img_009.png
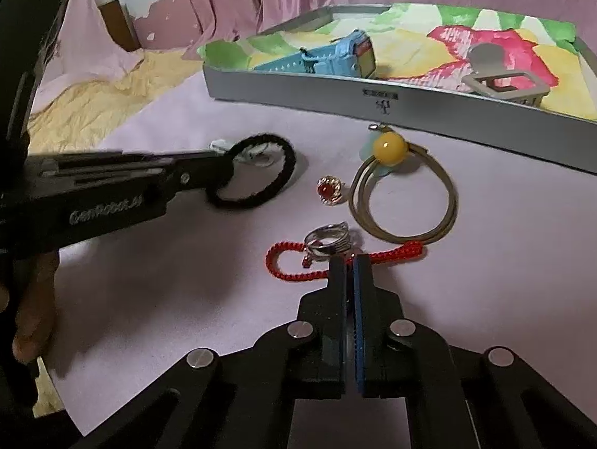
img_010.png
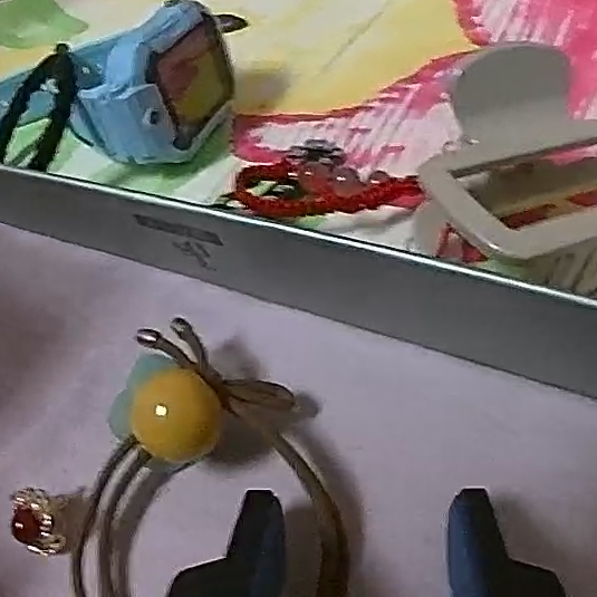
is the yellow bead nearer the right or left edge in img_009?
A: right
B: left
A
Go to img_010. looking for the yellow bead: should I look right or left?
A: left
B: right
A
